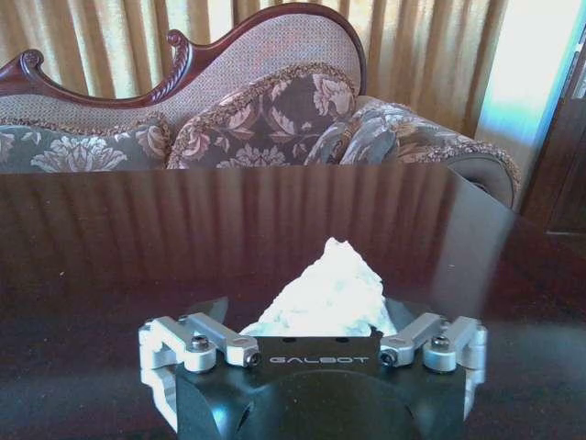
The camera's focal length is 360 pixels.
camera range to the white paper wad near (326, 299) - 0.8 feet.
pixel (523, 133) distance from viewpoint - 5.3 feet.
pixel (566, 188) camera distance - 5.2 feet.
